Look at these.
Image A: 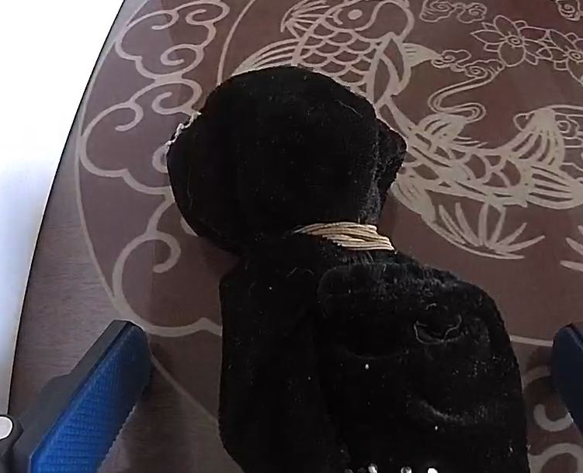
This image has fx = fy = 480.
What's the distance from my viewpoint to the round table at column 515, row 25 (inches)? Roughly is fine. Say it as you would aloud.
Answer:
seven inches
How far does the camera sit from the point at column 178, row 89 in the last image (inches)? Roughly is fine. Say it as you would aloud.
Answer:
seven inches
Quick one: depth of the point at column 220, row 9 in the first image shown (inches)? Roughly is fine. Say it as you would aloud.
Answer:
seven inches
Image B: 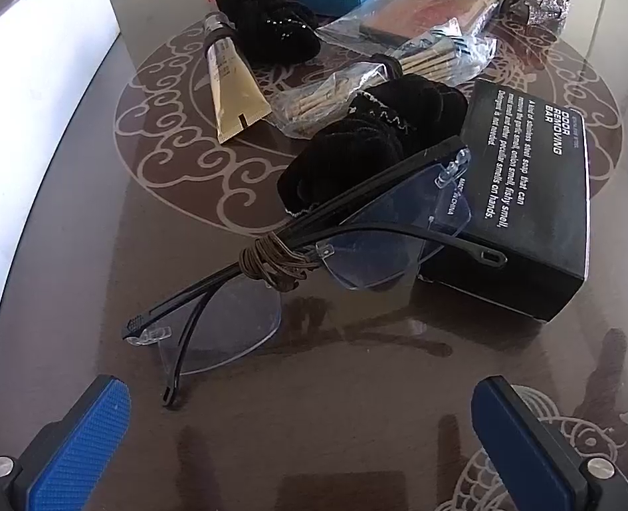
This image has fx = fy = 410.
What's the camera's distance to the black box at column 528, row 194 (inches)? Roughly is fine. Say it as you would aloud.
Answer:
five inches
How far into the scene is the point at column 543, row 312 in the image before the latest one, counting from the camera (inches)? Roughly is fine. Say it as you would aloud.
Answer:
four inches
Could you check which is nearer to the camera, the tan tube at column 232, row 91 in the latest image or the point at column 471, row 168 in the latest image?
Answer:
the point at column 471, row 168 in the latest image
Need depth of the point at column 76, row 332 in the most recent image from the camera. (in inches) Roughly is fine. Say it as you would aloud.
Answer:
six inches
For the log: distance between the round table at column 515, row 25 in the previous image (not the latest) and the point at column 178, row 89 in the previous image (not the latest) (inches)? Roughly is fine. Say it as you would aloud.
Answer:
six inches
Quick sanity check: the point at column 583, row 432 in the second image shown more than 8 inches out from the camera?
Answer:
no
